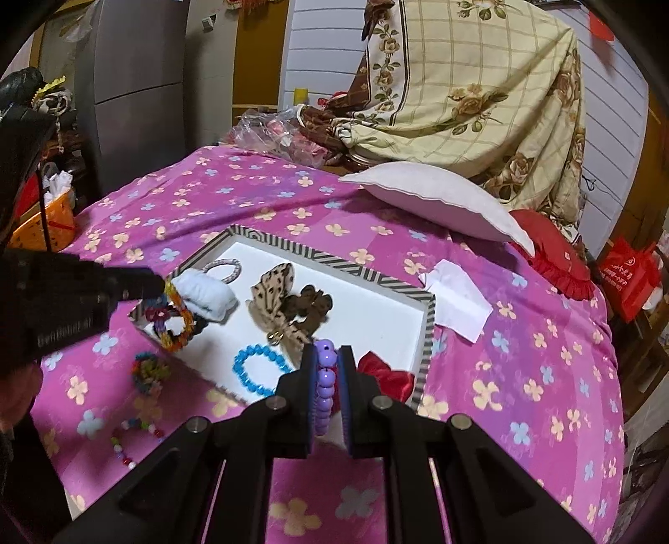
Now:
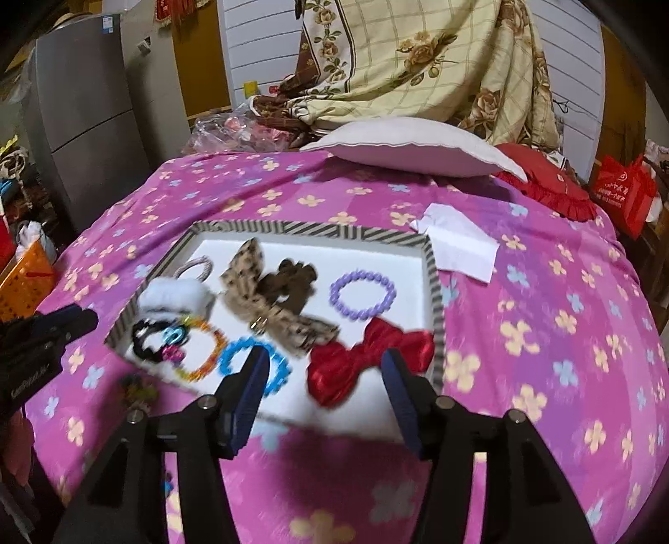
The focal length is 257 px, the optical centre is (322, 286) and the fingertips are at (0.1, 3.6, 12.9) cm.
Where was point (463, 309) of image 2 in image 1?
[446, 361]
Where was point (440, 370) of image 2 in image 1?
[416, 408]
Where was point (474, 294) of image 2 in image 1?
[458, 350]
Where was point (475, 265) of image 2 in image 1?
[466, 325]
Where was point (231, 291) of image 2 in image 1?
[257, 302]
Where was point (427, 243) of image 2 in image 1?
[432, 301]
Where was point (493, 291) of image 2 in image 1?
[475, 351]
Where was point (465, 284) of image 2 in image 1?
[453, 340]
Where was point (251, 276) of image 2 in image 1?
[279, 295]
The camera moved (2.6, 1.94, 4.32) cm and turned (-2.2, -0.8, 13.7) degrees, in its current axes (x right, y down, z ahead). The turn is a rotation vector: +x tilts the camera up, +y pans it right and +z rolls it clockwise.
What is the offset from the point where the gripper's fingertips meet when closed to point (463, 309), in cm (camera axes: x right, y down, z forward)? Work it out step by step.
In image 1: (446, 361)
Lens distortion: too large to triangulate
Depth by eye ~ 23.7 cm
Right of the camera ~ 14.5 cm
Down from the camera ~ 2.5 cm
Offset = (right, down, depth) - fingertips = (14.5, 2.5, 23.7) - (0.1, 3.6, 12.9) = (14.4, -1.1, 10.8) cm
Between the fingers? no
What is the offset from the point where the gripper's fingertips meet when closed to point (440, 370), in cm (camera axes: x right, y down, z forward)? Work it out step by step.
In image 1: (416, 408)
Lens distortion: too large to triangulate
Depth by eye ~ 16.9 cm
Right of the camera ~ 8.8 cm
Down from the camera ~ 6.3 cm
Offset = (right, down, depth) - fingertips = (8.8, 6.3, 16.9) - (0.1, 3.6, 12.9) = (8.7, 2.7, 4.0) cm
Between the fingers? no
